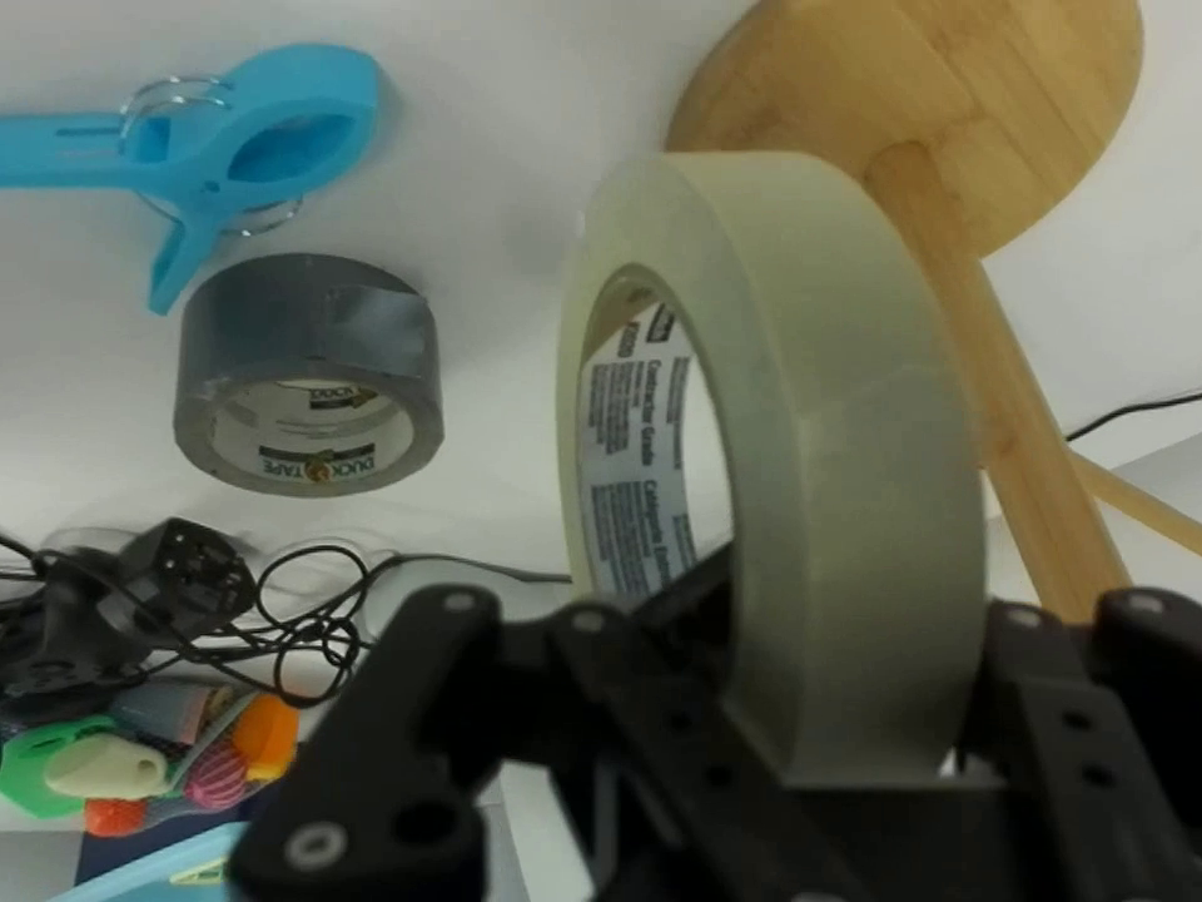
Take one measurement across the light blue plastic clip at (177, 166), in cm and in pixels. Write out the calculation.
Physical size ≈ 6.1 cm
Edges: (158, 81), (200, 264)
Apparent size = √((200 - 158)² + (264 - 81)²) = 188 px
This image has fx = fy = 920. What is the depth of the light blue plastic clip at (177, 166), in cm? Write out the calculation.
Distance = focal length · physical size / apparent size = 920 · 6.1 / 188 = 29.9 cm
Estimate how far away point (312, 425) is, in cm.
41.8
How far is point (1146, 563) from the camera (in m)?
0.67
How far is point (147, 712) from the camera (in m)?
0.72
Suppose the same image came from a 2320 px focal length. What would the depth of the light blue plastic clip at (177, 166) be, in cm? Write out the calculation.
Distance = focal length · physical size / apparent size = 2320 · 6.1 / 188 = 75.3 cm
